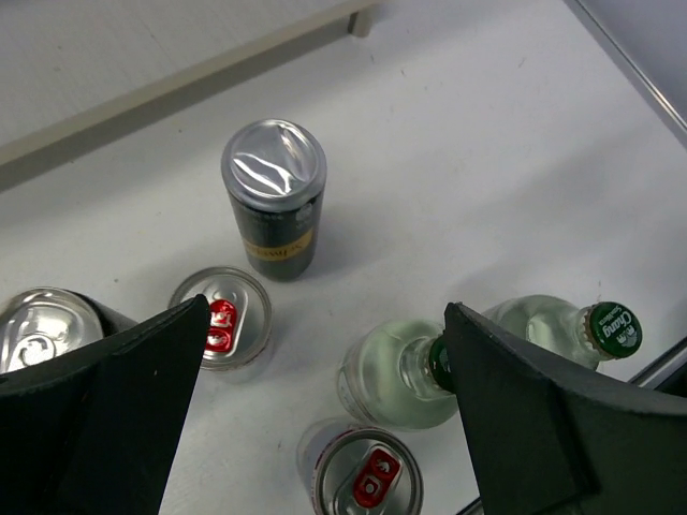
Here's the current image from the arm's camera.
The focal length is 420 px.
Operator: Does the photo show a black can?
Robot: yep
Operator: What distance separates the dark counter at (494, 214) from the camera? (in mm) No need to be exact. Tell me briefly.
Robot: No dark counter in view, so I can't say.
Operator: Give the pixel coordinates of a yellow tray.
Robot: This photo doesn't show any yellow tray.
